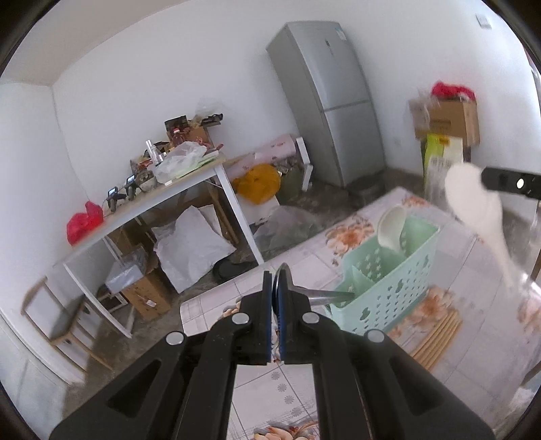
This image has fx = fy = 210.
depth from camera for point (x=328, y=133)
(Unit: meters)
1.67
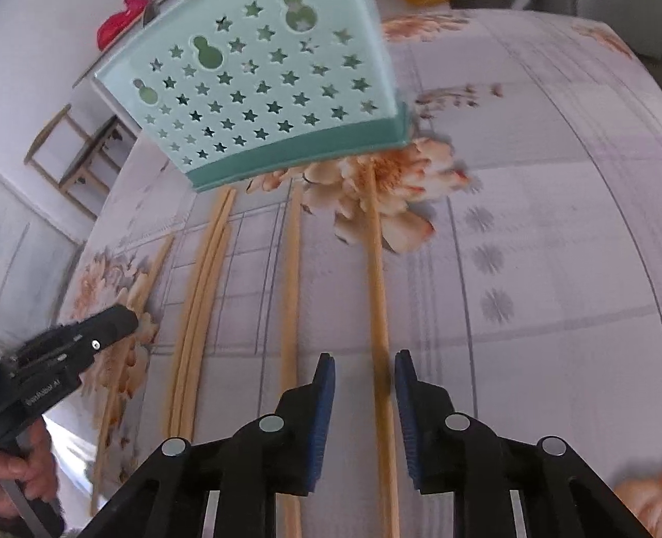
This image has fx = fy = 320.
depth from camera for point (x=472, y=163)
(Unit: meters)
0.17
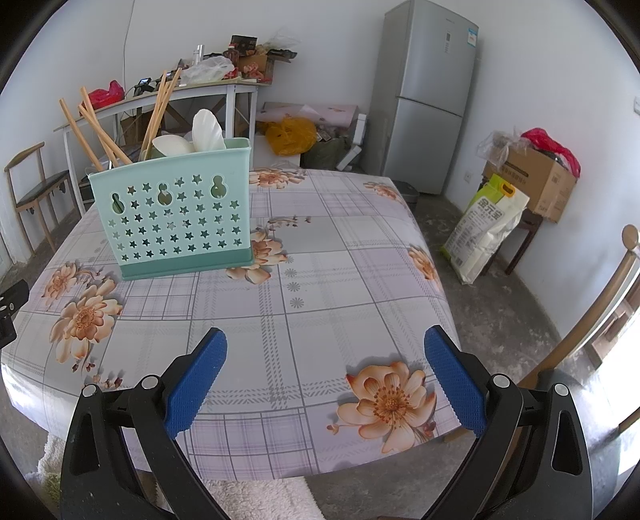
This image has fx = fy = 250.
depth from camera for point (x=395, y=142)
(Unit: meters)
1.67
